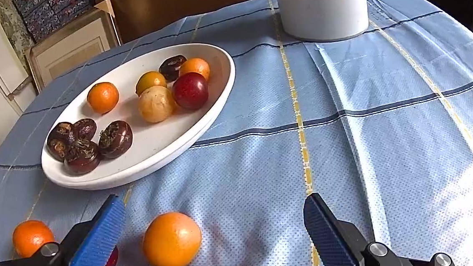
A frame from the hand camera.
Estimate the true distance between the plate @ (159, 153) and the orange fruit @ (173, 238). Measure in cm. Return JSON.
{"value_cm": 6.9}
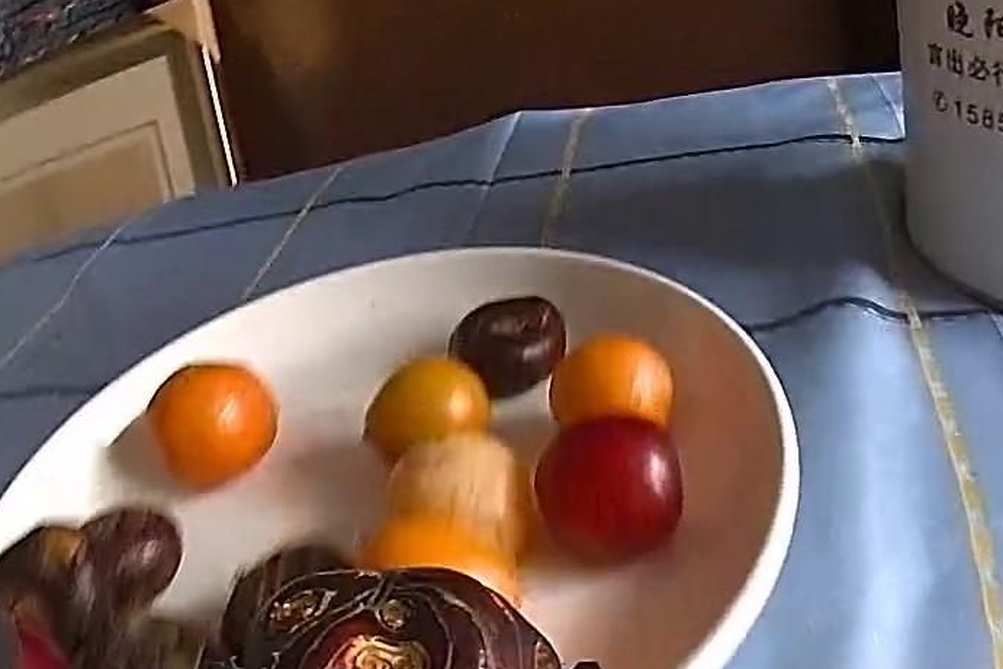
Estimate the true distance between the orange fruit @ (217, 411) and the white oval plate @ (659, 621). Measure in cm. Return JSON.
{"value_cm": 16.1}
